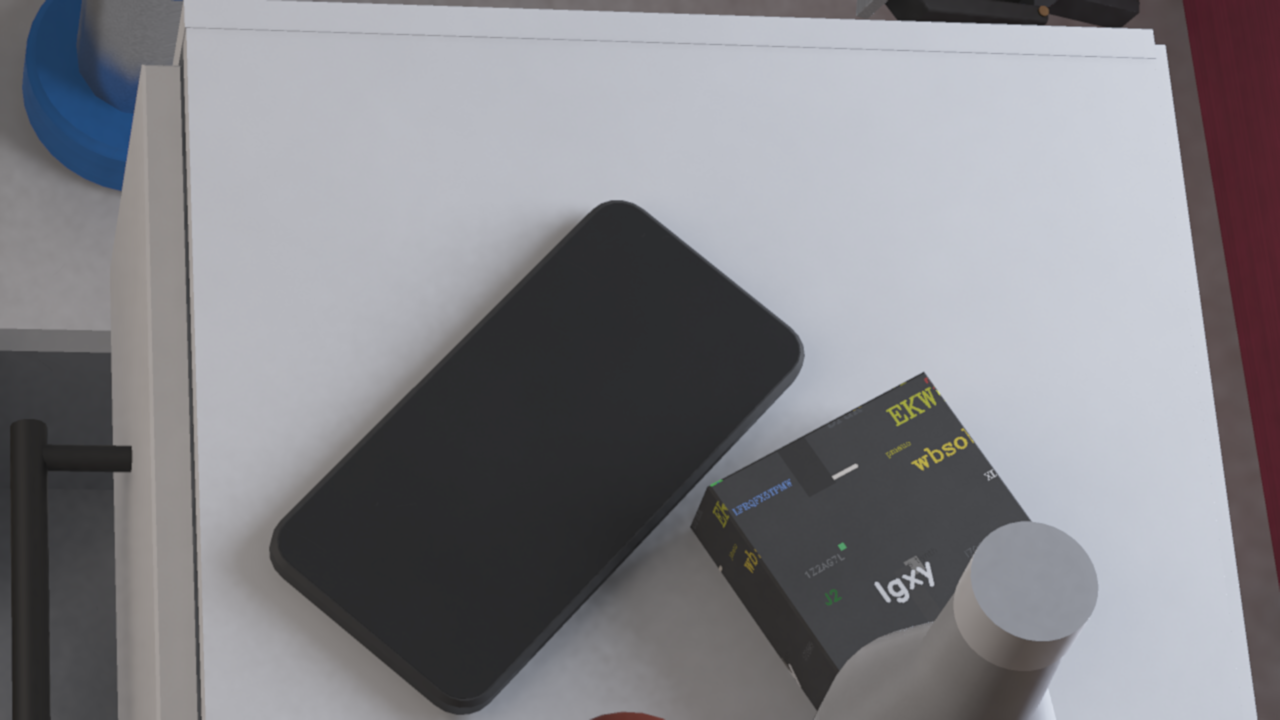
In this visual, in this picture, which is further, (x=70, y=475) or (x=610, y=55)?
(x=70, y=475)

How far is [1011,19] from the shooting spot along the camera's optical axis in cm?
199.3

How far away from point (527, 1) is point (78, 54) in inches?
8.98

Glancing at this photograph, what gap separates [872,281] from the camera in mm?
1377

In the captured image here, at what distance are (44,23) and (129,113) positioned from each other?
0.060m

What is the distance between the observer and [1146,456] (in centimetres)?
136.6

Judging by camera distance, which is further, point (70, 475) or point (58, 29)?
point (58, 29)

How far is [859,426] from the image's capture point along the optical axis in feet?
4.336

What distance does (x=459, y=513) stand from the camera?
4.297ft

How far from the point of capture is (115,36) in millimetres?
2095

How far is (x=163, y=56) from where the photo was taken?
2100 millimetres

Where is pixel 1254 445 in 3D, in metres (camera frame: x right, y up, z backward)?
(0.287, -0.040, -2.208)

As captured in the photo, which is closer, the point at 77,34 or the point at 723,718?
the point at 723,718

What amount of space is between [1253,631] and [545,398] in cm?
89.4

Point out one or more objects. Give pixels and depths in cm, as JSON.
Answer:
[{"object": "phone", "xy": [536, 456], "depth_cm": 132.2}]

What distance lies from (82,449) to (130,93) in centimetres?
75.9

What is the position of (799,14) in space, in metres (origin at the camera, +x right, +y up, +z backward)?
(0.077, 0.166, -2.274)

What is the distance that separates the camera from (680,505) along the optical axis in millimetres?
1332
